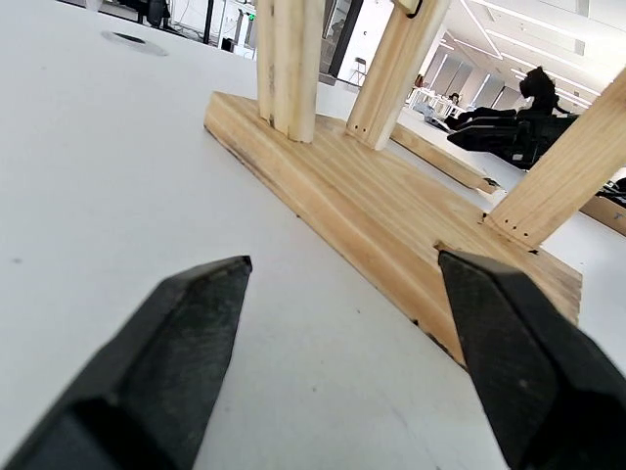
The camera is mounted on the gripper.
Q: Find how much deeper pixel x=373, y=123 is than pixel x=265, y=418 in this image.
A: 221 mm
Q: Which of pixel x=271, y=56 and pixel x=396, y=374 is the camera farther from?
A: pixel x=271, y=56
Q: How far off is pixel x=100, y=118 from whoever took this picture?
A: 166 mm
Q: How far back from the lens is pixel x=208, y=127?
A: 213 mm
Q: Tell me how far it is between pixel x=342, y=371 and pixel x=373, y=123.
A: 268 mm
Q: Find the depth of pixel x=342, y=371.
A: 106 mm
